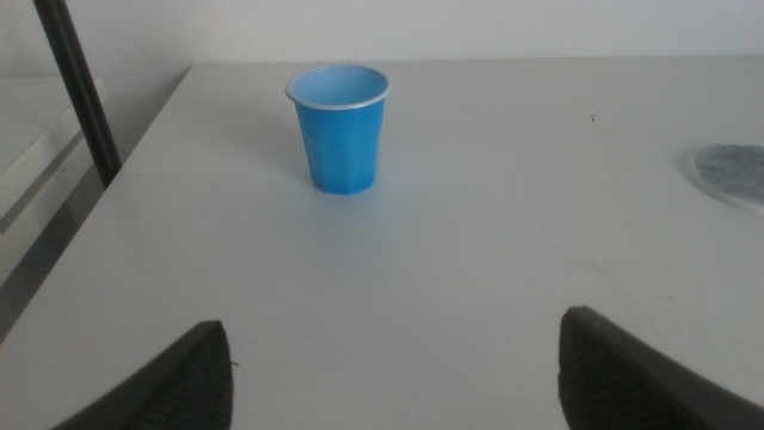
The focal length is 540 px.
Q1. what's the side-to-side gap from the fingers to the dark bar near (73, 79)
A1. Left by 22.8 centimeters

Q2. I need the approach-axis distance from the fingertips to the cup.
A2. About 32.4 centimeters

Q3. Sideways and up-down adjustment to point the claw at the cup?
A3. Left by 3.7 centimeters / up by 1.1 centimeters

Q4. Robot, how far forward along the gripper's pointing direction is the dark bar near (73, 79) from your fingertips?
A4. About 30.5 centimeters

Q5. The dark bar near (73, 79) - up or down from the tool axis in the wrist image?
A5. Up

